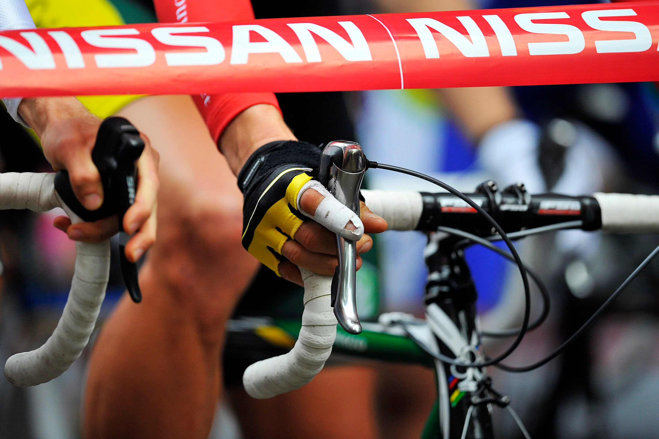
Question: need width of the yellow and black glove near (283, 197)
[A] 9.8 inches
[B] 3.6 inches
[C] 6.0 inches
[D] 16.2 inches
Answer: B

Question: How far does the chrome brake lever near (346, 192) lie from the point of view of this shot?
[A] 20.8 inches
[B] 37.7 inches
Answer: A

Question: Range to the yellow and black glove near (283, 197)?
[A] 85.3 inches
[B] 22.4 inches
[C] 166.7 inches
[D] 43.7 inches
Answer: B

